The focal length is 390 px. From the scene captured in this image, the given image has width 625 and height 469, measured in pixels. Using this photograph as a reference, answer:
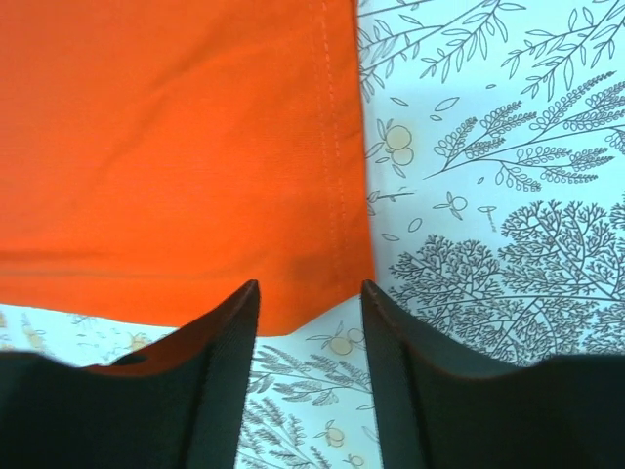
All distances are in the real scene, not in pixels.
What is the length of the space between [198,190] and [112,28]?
8.5 centimetres

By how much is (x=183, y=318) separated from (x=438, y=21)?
0.639 ft

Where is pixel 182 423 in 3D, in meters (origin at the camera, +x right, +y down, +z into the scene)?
(-0.022, 0.031, 0.065)

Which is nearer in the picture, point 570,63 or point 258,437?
point 570,63

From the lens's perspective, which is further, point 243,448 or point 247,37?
point 243,448

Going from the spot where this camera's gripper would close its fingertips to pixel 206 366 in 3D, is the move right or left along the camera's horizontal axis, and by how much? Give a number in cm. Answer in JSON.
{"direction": "left", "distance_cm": 2.0}

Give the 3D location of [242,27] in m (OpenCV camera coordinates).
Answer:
(-0.030, -0.089, 0.160)

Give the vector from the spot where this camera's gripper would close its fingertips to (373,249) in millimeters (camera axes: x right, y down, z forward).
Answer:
(29, -14, 26)

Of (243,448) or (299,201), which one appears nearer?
(299,201)

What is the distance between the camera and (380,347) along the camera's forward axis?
108 millimetres

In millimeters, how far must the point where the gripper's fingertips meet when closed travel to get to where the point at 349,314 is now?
49

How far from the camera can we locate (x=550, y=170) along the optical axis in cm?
14.2

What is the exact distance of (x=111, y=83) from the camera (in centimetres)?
18.9

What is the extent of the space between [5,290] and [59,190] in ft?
0.351

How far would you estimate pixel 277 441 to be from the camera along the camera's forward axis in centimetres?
23.5

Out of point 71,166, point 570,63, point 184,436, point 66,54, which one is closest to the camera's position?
point 184,436

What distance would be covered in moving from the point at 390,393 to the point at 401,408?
1.3 centimetres

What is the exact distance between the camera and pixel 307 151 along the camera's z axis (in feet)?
0.552

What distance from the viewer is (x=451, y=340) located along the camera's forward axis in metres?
0.088

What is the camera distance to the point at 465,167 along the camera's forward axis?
152 mm

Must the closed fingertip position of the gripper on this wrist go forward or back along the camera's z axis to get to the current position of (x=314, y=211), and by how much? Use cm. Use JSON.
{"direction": "forward", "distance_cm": 2.7}

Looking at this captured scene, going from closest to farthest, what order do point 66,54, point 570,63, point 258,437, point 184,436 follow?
1. point 184,436
2. point 570,63
3. point 66,54
4. point 258,437

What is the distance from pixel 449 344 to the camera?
0.085 m

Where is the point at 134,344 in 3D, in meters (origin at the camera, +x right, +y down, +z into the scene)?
(-0.117, 0.069, 0.250)

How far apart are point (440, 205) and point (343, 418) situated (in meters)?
0.130

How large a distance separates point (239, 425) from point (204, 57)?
150mm

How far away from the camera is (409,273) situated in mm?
173
